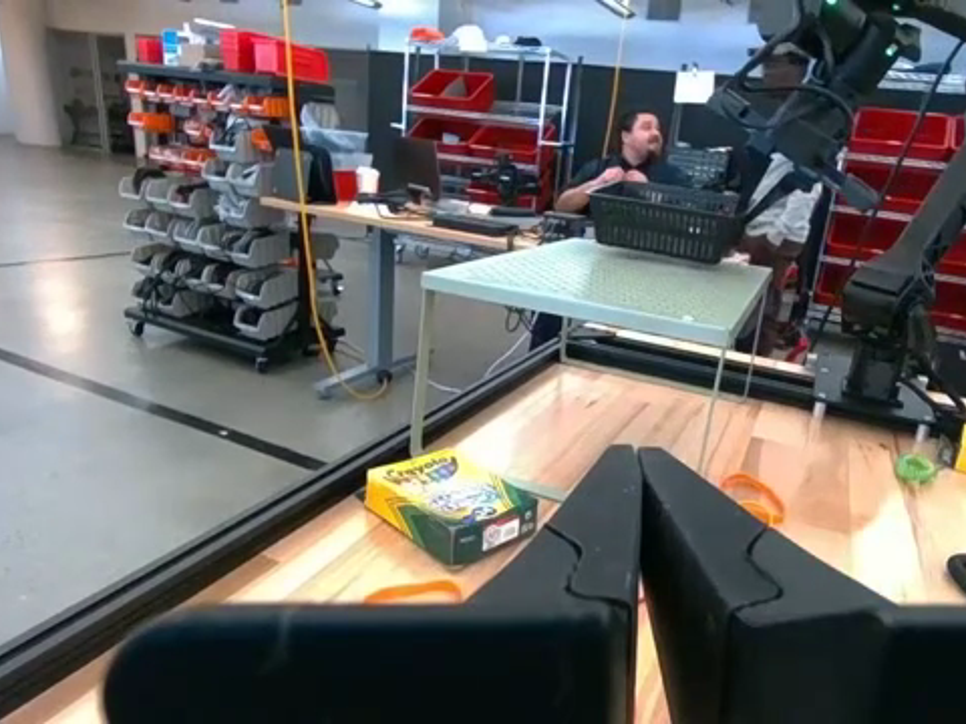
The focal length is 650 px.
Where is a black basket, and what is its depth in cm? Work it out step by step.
Location: (679, 222)
Endpoints: (592, 209), (741, 232)
Span in pixels = sqrt((741 - 592)^2 + (232 - 209)^2) = 151 px
Real span: about 14.8 cm
Distance from the camera = focal length * real span / span in pixels = 650 * 14.8 / 151 = 63.7 cm
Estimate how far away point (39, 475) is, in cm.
190.1
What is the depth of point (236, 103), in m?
2.620
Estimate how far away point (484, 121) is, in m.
4.868
